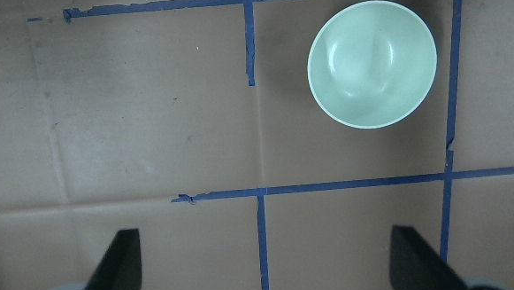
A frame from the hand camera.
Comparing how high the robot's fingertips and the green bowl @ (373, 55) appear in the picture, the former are lower.
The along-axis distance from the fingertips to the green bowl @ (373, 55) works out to 32 cm.
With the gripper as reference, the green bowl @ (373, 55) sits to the right.
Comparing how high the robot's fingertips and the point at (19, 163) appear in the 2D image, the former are lower.
